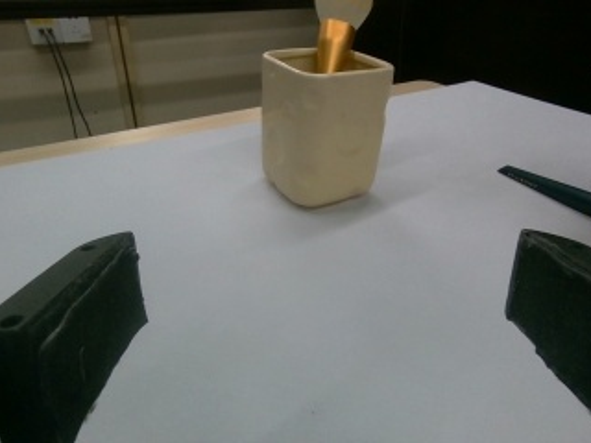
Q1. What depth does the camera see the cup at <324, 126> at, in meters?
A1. 0.282

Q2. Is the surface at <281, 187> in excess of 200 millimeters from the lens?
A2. Yes

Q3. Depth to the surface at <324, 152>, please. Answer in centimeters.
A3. 29.4

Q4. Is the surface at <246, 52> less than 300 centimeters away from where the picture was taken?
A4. Yes

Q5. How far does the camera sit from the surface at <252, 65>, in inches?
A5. 64.0

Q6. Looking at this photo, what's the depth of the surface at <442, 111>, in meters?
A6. 0.551

